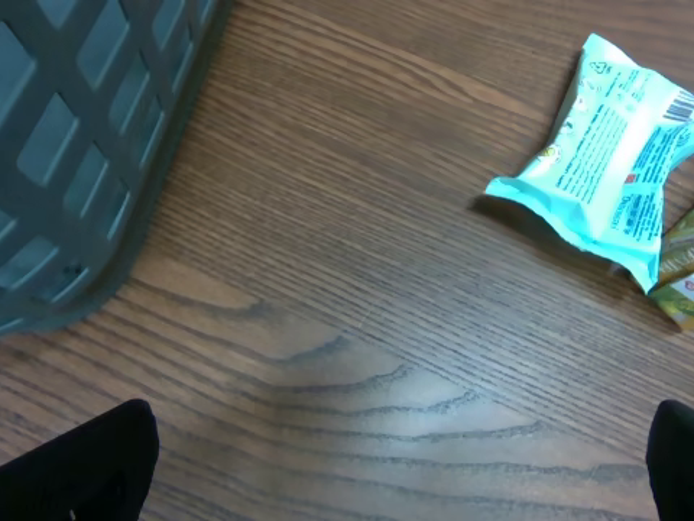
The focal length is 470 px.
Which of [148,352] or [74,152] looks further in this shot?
[148,352]

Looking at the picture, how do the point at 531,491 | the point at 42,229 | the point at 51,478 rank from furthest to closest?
the point at 531,491
the point at 42,229
the point at 51,478

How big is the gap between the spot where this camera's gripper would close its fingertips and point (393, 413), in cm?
10.9

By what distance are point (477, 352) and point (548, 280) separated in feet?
0.168

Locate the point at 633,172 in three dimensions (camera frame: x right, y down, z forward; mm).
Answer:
(135, -41, 208)

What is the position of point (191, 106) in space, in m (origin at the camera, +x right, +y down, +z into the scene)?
(-0.077, -0.077, 0.244)

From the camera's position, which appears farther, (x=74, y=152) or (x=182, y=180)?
(x=182, y=180)

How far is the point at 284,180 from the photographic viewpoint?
23.6 centimetres

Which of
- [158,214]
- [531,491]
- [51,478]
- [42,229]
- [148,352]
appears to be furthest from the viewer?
[158,214]

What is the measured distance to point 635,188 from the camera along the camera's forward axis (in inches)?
8.05

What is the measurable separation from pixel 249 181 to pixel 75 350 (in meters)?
0.105

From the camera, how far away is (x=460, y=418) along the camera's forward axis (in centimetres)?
19.7

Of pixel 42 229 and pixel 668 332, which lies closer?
pixel 42 229

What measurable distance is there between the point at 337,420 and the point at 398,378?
0.031 metres

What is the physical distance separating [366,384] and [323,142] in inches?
4.82

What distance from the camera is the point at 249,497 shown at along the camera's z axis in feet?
0.618

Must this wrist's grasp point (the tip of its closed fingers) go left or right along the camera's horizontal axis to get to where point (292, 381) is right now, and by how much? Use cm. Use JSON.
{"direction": "left", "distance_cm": 3.2}

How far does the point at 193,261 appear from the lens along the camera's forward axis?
0.728ft

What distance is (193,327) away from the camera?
21.1cm

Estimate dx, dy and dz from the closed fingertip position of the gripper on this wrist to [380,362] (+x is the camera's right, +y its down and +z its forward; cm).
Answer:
(0.6, 1.1, 11.1)

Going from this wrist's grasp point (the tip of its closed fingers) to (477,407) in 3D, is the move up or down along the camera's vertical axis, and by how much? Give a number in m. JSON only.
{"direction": "down", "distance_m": 0.030}

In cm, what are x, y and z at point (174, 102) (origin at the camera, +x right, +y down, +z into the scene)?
(-6.9, -6.4, 19.8)

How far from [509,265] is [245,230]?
5.01 inches

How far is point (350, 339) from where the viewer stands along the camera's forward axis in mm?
209

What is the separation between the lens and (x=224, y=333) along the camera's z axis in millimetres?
211

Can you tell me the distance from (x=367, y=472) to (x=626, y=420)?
0.117m

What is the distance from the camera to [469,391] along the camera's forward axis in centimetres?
20.1
